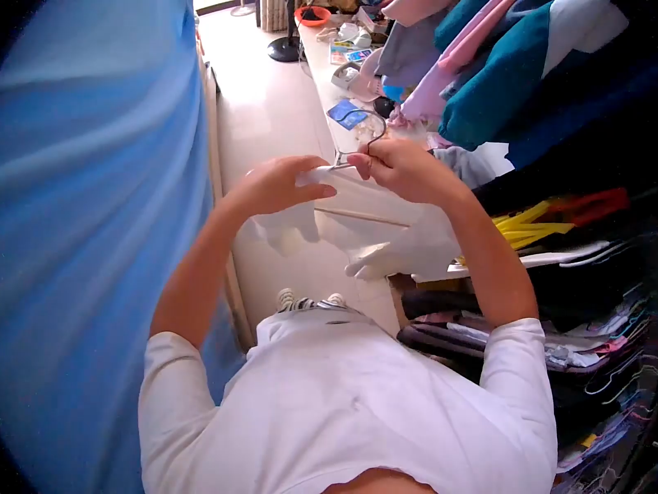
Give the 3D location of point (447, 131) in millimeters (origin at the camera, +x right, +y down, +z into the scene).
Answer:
(232, -232, 427)

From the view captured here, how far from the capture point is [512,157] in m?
0.355

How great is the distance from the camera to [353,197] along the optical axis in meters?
0.370

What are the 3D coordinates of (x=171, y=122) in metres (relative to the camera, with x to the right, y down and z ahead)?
(-0.457, -0.356, 0.560)

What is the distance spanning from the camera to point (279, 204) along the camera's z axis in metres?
0.298

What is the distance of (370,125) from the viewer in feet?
3.481

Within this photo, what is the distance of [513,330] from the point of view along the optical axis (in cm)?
22.9

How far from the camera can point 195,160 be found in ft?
2.294

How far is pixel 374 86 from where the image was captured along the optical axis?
3.452ft

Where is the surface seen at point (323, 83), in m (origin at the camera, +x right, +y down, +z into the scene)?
(-0.039, -0.838, 1.102)

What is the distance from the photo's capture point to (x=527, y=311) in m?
0.241

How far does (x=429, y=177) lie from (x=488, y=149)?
95.0cm

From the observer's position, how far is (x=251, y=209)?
11.24 inches

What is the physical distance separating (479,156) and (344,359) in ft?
3.295
